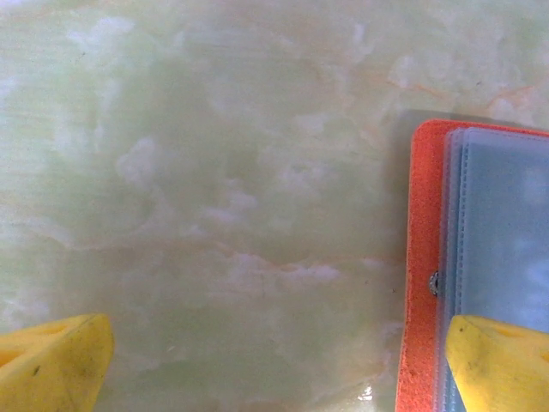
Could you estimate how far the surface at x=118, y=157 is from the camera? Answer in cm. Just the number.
10.0
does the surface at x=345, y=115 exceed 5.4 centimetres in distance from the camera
Yes
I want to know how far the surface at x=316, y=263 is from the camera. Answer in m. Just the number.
0.108
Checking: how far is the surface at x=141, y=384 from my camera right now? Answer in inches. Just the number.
3.9
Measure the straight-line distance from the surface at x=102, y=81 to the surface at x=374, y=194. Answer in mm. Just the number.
92
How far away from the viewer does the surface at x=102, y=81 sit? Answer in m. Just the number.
0.101
